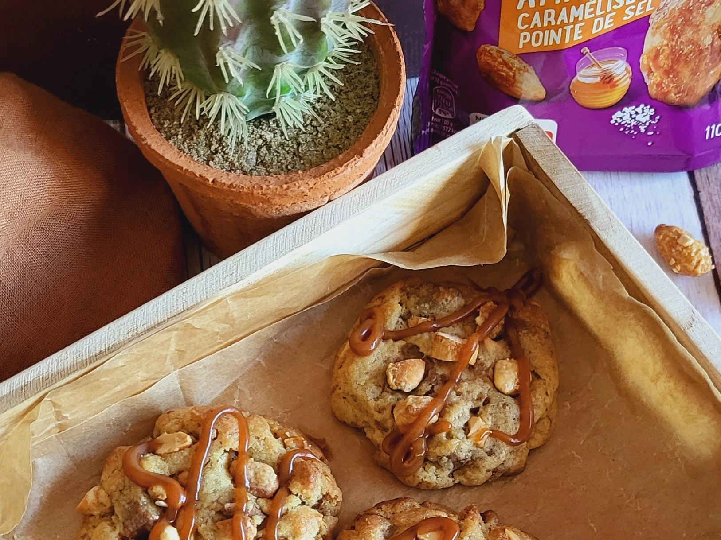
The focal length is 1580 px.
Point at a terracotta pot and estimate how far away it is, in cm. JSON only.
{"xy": [270, 196], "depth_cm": 50.8}
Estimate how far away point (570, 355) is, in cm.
53.6
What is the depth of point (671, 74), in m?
0.568
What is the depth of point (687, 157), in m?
0.604
